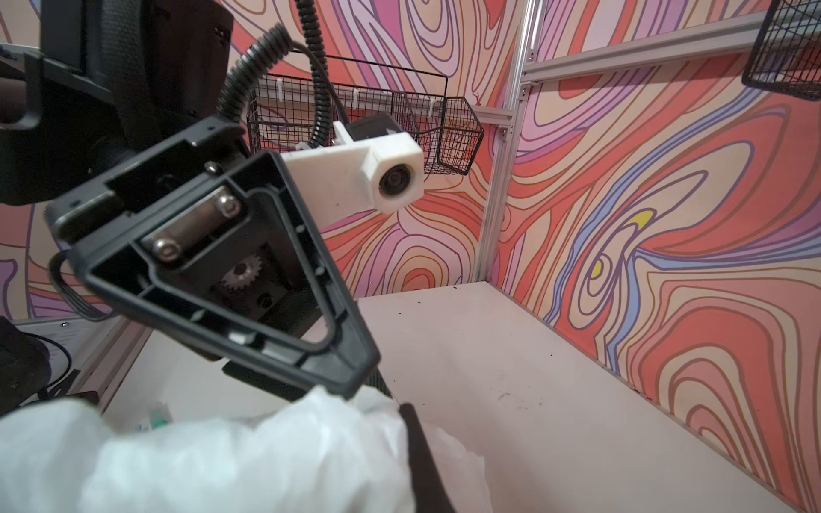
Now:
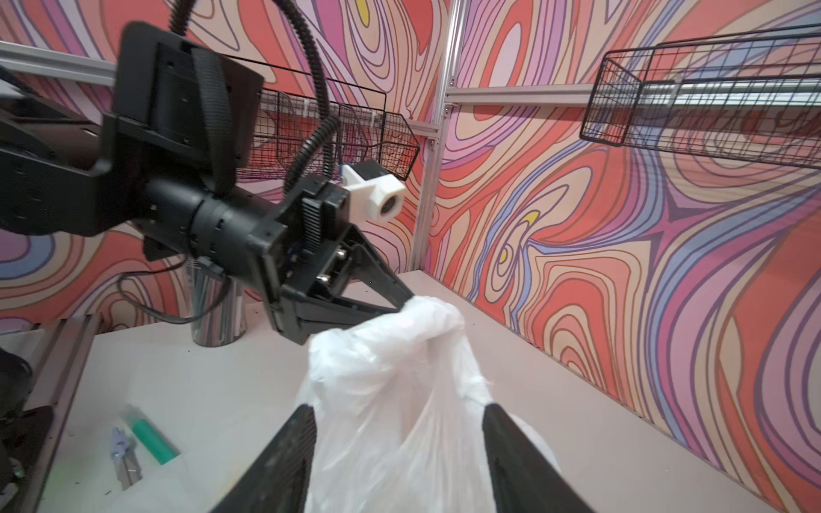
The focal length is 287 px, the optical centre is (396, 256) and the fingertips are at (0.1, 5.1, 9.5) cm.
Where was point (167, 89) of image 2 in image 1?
[94, 22]
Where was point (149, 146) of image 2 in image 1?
[91, 101]
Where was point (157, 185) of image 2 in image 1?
[107, 151]
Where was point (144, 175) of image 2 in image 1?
[97, 141]
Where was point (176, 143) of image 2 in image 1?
[105, 90]
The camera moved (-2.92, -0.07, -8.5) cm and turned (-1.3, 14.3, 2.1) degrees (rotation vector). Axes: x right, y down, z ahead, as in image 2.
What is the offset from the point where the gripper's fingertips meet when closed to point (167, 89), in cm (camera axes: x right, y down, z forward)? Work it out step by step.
Match in image 1: (94, 22)
Lens distortion: small
Corrected for the turn = (94, 22) rotated by (1.3, -14.3, -2.1) degrees = (-144, -74)
Disparity in x = -144 − 167 = -311 px
Pixels from centre = -144 − 396 = -540 px
Depth = (focal length × move right − pixels from centre × move ahead) / disparity = (287 × (-2.92) − (-540) × (-8.5)) / (-311) = (-838.04 − 4590) / (-311) = -5428.04 / (-311) = 17.5 cm
Right of the camera ≈ -14.0 cm
Down from the camera ≈ -9.5 cm
From the fingertips = (right, down, depth) − fingertips = (-14.0, -9.5, 17.5) − (0.1, 5.1, 9.5) = (-14.1, -14.6, 8.0) cm
Would closing now pinch that exact spot? no
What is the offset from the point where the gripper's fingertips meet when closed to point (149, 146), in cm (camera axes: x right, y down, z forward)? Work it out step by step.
Match in image 1: (91, 101)
Lens distortion: small
Corrected for the turn = (91, 101) rotated by (1.3, -14.3, -2.1) degrees = (-141, 42)
Disparity in x = -141 − 149 = -290 px
Pixels from centre = -141 − 396 = -537 px
Depth = (focal length × move right − pixels from centre × move ahead) / disparity = (287 × (-2.92) − (-537) × (-8.5)) / (-290) = (-838.04 − 4564.5) / (-290) = -5402.54 / (-290) = 18.6 cm
Right of the camera ≈ -16.0 cm
Down from the camera ≈ -6.6 cm
From the fingertips = (right, down, depth) − fingertips = (-16.0, -6.6, 18.6) − (0.1, 5.1, 9.5) = (-16.1, -11.7, 9.1) cm
Would closing now pinch that exact spot? no
